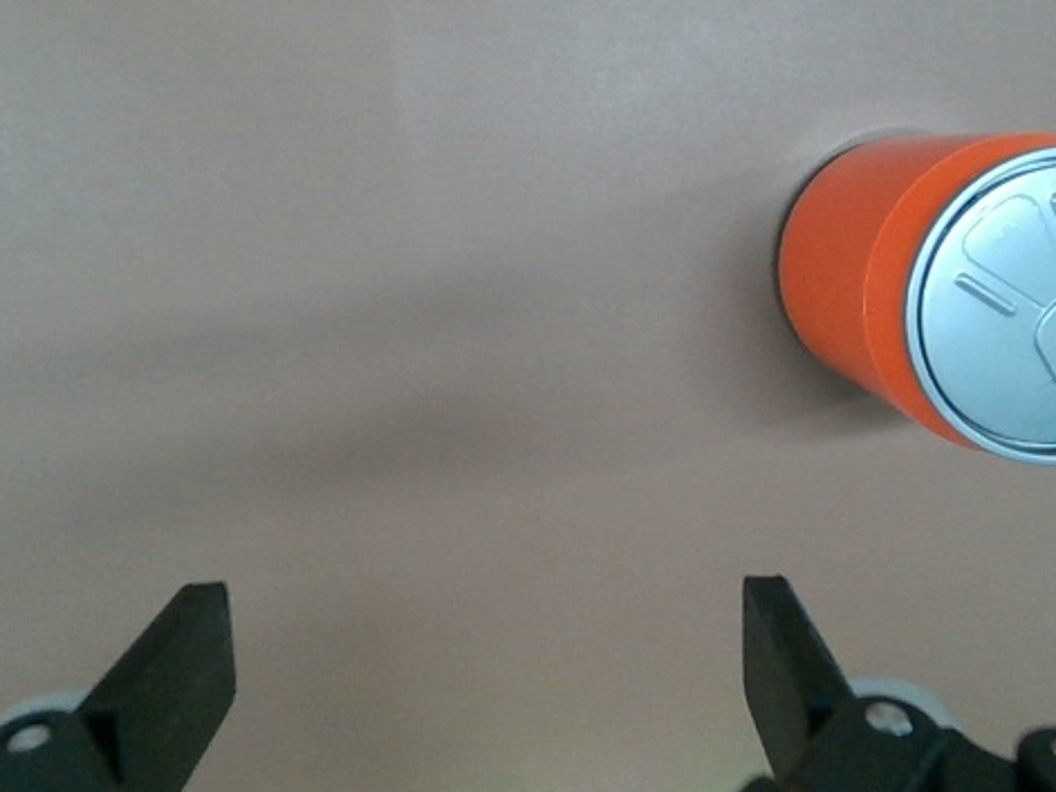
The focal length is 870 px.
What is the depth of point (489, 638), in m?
0.68
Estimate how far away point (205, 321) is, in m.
0.64
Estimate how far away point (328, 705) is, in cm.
69.0
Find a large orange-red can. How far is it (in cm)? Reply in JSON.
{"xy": [1021, 288], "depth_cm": 44.0}
